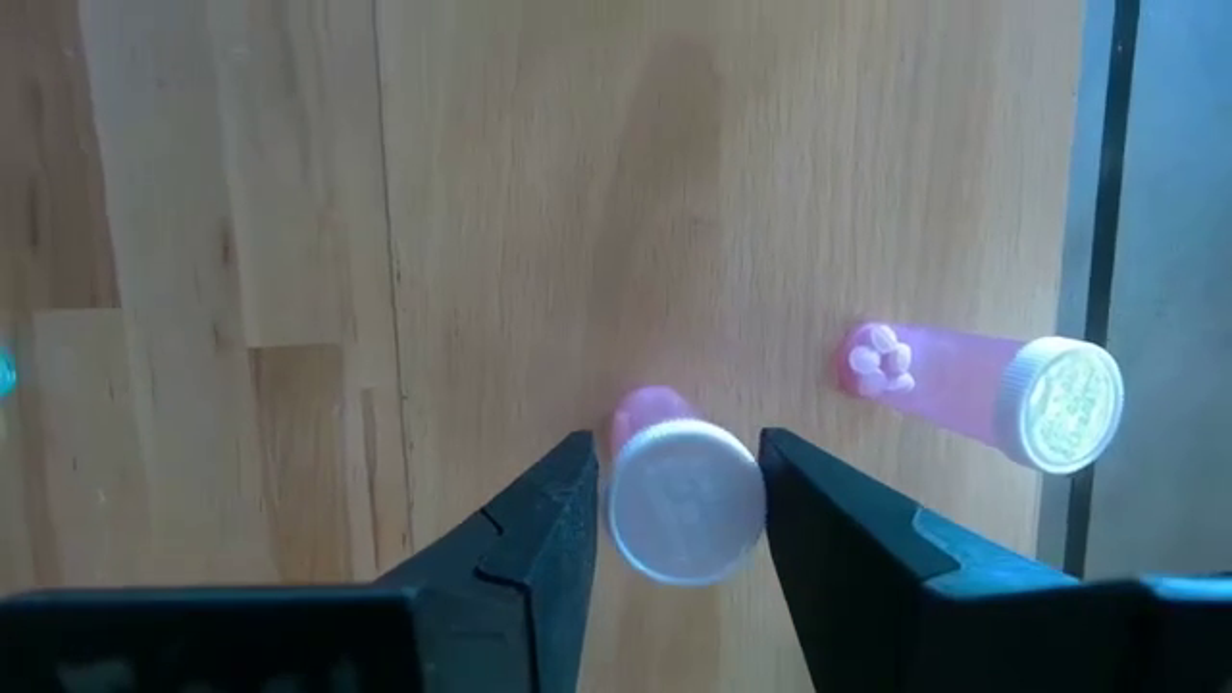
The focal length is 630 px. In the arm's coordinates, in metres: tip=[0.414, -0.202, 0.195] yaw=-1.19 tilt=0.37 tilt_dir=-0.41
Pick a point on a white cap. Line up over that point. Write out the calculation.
White cap: pixel (686, 487)
Where the gripper would land: (690, 455)
Gap right in the image ≈ -0.004 m
Gap up in the image ≈ -0.003 m
Image right, in the arm's axes = (cos(yaw), sin(yaw)) = (cos(-1.19), sin(-1.19)) = (0.372, -0.928)
Image up, in the arm's axes = (-sin(yaw), cos(yaw)) = (0.928, 0.372)
Move = gap right * image right + gap up * image up = -0.004 * (0.372, -0.928) + (-0.003) * (0.928, 0.372) = (-0.004, 0.003) m
New position = tip + move = (0.414, -0.202) + (-0.004, 0.003) = (0.410, -0.199) m
Distance to move = sqrt((-0.004)^2 + 0.003^2) = 0.005 m
Lined up to begin with (within 0.02 m)? 0.005 < 0.02, so yes
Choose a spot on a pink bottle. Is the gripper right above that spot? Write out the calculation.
Pink bottle: pixel (1028, 395)
Where the gripper would land: (690, 455)
Gap right in the image ≈ 0.065 m
Gap up in the image ≈ 0.009 m
Image right, in the arm's axes = (cos(yaw), sin(yaw)) = (cos(-1.19), sin(-1.19)) = (0.372, -0.928)
Image up, in the arm's axes = (-sin(yaw), cos(yaw)) = (0.928, 0.372)
Move = gap right * image right + gap up * image up = 0.065 * (0.372, -0.928) + 0.009 * (0.928, 0.372) = (0.033, -0.057) m
New position = tip + move = (0.414, -0.202) + (0.033, -0.057) = (0.447, -0.259) m
Distance to move = sqrt(0.033^2 + (-0.057)^2) = 0.066 m
Lined up (within 0.02 m)? 0.066 >= 0.02, so no
